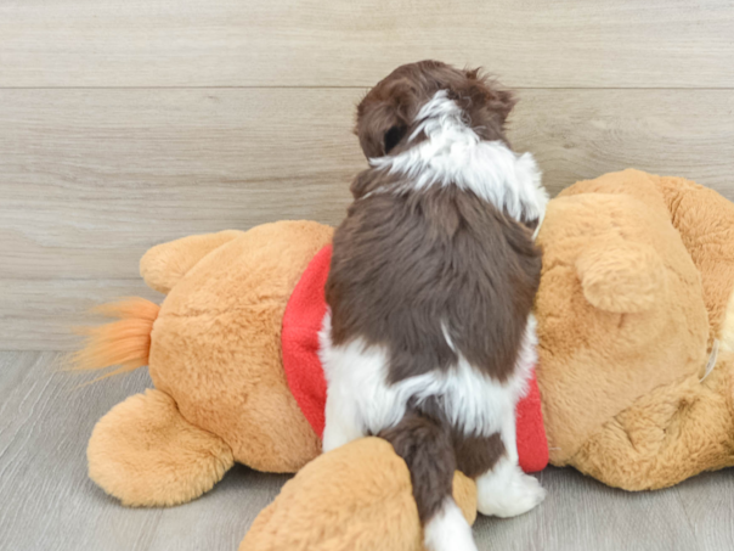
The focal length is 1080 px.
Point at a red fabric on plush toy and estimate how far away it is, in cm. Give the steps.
Pixel: (316, 384)
Opposite edges: (282, 324), (547, 450)
Size in the image = sqrt((547 - 282)^2 + (450 - 324)^2) = 293 px
Actual size: about 18.2 cm
Depth = focal length * actual size / size in the image = 1080 * 18.2 / 293 = 67.1 cm
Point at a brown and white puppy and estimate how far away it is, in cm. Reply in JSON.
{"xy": [436, 298], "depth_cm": 61.0}
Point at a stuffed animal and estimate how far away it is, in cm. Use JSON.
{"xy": [580, 414], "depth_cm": 67.9}
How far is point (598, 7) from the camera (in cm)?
74.3
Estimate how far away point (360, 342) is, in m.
0.62
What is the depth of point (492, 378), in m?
0.62
